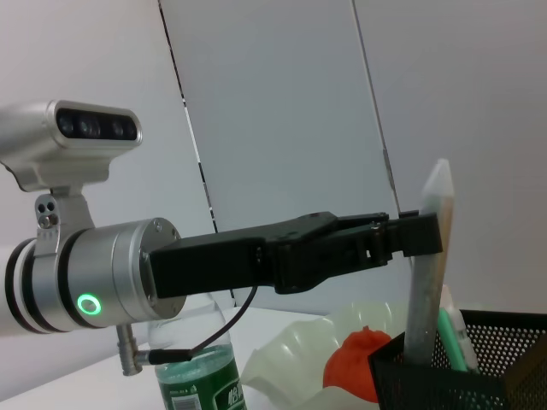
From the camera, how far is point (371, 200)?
About 63.3 centimeters.
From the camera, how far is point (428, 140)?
About 55.4 centimeters.
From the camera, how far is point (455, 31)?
About 50.2 centimeters.
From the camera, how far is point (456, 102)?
About 51.9 centimeters.
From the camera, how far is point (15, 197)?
About 75.6 centimeters.
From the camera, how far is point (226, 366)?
About 38.7 centimeters.
